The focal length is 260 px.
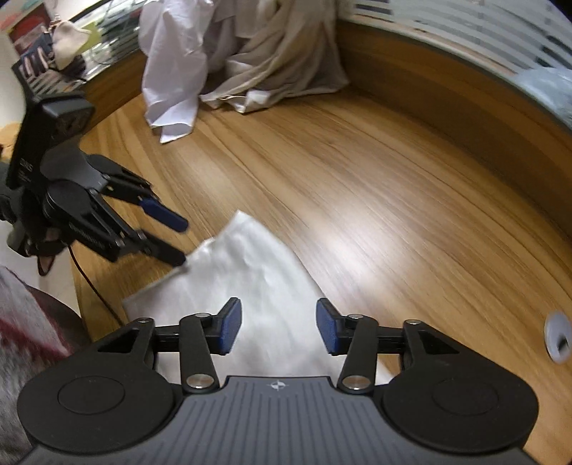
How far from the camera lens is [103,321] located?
298 millimetres

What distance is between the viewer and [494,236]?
251 mm

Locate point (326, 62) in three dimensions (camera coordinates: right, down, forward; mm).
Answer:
(96, -348, 435)

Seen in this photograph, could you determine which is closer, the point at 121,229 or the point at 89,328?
the point at 121,229

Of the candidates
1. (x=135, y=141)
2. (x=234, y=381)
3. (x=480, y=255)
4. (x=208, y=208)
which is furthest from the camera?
(x=135, y=141)

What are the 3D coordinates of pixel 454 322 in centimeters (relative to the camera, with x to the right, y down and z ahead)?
(17.9, 8.2, 22.0)

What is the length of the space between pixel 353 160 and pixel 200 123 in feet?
1.037

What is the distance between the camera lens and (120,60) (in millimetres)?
562

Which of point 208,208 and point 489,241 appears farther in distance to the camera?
point 208,208

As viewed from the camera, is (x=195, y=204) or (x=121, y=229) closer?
(x=121, y=229)

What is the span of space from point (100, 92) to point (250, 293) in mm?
786

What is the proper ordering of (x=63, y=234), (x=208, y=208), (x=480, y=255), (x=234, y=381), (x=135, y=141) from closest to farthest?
(x=234, y=381), (x=63, y=234), (x=480, y=255), (x=208, y=208), (x=135, y=141)

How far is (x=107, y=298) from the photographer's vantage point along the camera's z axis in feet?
1.039

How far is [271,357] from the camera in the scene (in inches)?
9.37

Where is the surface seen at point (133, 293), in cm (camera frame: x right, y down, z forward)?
(-18.8, 6.9, 31.3)

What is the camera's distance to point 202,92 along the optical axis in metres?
0.521

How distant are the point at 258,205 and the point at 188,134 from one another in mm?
253

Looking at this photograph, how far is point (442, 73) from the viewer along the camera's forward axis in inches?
11.23

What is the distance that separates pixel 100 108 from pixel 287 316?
0.833m

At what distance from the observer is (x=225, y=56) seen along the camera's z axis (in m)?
0.485

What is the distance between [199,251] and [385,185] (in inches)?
9.60

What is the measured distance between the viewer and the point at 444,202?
0.287 m

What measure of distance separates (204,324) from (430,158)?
0.371 metres
